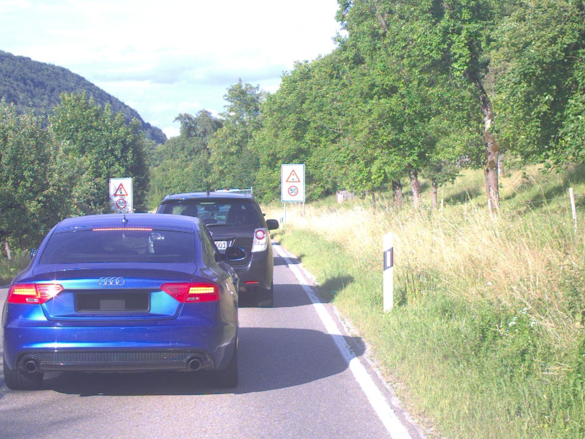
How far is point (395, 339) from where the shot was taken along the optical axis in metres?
13.6

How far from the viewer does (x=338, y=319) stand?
1659 centimetres

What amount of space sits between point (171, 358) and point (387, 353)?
13.4ft

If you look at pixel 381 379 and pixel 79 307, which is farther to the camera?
pixel 381 379

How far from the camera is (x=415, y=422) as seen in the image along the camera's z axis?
917 cm

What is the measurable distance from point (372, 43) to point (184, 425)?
3862 cm

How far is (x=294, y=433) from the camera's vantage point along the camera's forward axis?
8.61 metres

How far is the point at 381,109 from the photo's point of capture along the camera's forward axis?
44.1 meters

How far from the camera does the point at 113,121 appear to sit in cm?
7870

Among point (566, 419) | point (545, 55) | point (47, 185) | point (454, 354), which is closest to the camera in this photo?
point (566, 419)

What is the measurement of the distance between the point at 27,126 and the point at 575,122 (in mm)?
24510

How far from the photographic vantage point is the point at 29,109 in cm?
4823

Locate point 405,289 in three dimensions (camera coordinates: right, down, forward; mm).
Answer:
(1528, 936, 17917)

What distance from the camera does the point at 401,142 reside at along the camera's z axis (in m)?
44.3

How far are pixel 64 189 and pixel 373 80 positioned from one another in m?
12.5

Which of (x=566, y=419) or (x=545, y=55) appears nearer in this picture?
(x=566, y=419)

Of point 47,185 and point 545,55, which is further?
point 47,185

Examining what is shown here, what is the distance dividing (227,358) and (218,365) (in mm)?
87

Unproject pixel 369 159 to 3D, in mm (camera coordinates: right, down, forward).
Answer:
(2884, -2223, 49502)

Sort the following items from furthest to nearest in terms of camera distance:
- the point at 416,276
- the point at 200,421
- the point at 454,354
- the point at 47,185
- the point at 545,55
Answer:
the point at 47,185 → the point at 545,55 → the point at 416,276 → the point at 454,354 → the point at 200,421

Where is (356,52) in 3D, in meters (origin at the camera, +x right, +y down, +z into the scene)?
(2.36, -6.16, 48.92)

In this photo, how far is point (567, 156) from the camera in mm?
28130

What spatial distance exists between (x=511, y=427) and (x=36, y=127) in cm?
4216
